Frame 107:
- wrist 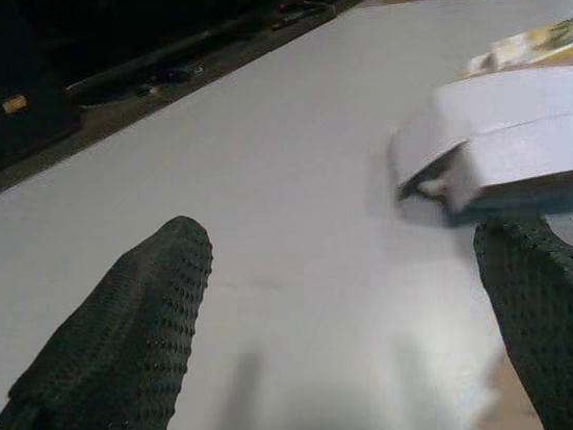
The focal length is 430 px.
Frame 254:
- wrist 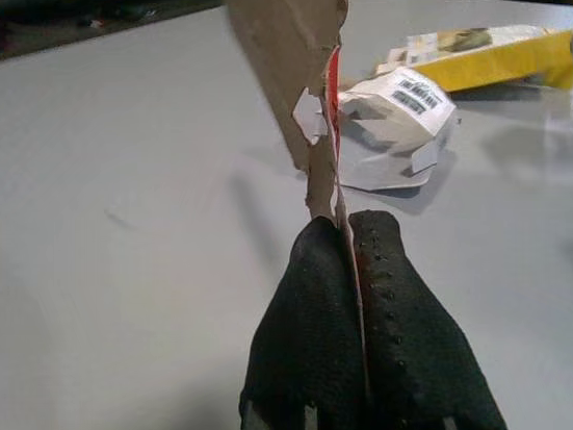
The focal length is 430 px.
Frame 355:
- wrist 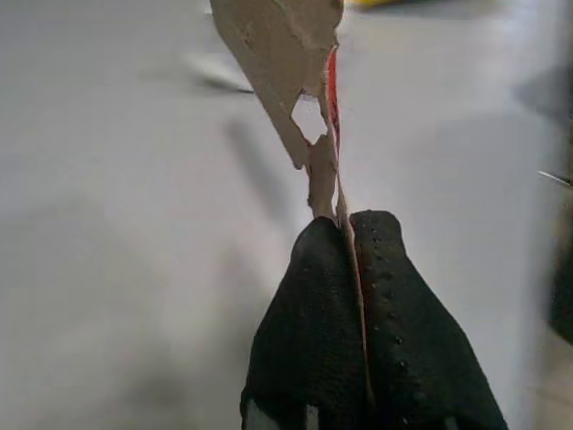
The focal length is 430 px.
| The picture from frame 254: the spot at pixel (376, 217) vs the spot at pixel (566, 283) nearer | the spot at pixel (376, 217) |
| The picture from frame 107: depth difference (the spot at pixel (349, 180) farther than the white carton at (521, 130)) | 104 mm |
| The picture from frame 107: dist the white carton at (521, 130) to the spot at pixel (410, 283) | 116 mm |
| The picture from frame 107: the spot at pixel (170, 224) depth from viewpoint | 93 mm |
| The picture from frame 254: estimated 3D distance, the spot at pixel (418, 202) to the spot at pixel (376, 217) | 203 mm |
